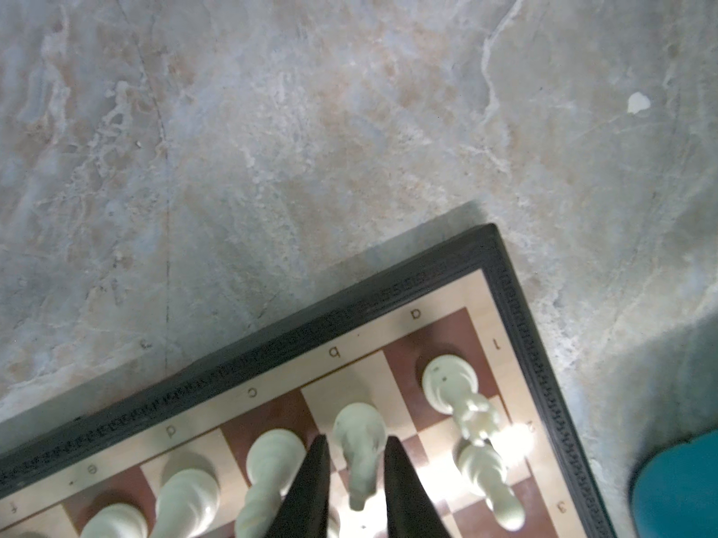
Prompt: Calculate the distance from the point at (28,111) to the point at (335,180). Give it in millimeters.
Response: about 114 mm

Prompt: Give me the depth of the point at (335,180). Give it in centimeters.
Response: about 11.5 cm

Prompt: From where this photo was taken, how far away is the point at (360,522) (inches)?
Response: about 4.2 in

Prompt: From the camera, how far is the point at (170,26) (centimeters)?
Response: about 11.0 cm

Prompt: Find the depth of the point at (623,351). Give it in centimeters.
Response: about 12.2 cm

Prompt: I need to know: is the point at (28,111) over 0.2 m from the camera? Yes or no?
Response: no

